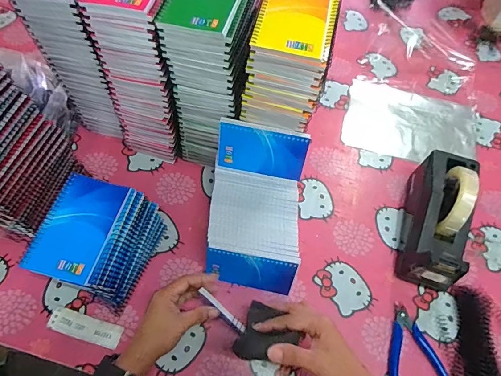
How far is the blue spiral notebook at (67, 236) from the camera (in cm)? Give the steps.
Edges: (97, 179), (51, 277)
Physical span ≈ 13.4 cm
Span in the image = √((97 - 51)² + (277 - 179)²) = 108 px
Focal length ≈ 350 px
Distance = focal length × physical span / span in the image = 350 × 13.4 / 108 = 43.4 cm
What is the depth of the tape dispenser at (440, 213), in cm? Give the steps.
Edges: (448, 153), (429, 288)
Physical span ≈ 21.4 cm
Span in the image = √((448 - 429)² + (288 - 153)²) = 136 px
Distance = focal length × physical span / span in the image = 350 × 21.4 / 136 = 55.1 cm
